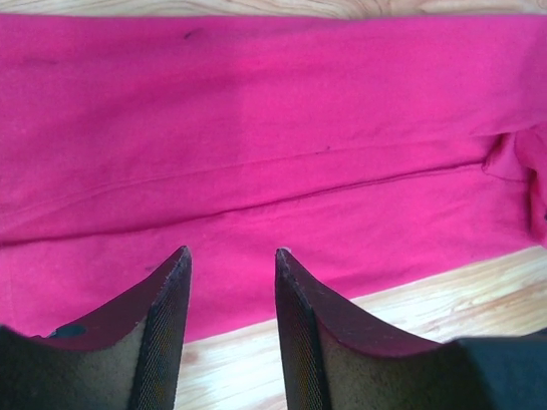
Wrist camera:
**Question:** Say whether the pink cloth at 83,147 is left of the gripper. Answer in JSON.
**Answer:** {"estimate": true}

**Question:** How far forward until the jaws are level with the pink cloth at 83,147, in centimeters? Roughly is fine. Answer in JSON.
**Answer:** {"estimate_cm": 9}

